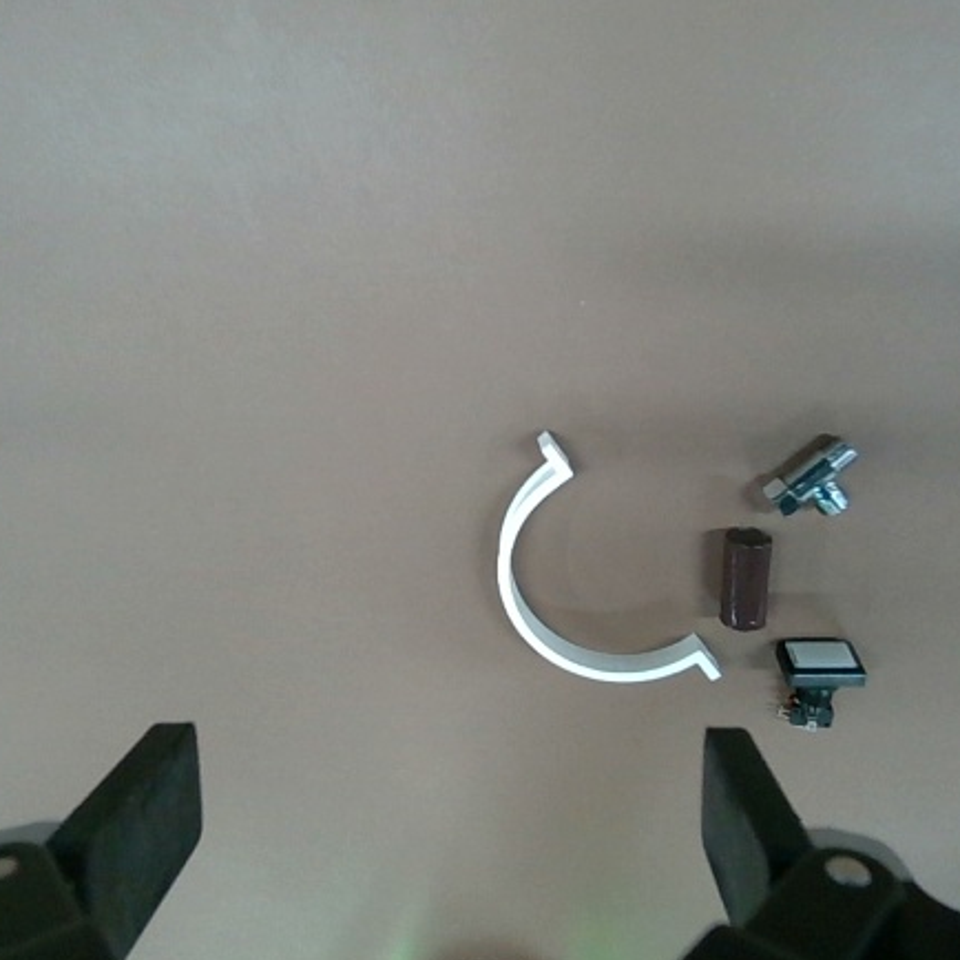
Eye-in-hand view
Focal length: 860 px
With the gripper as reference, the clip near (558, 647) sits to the right.
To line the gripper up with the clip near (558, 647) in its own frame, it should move 0.045 m right and 0.103 m down.
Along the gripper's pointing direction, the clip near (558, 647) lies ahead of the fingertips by 0.398 m.
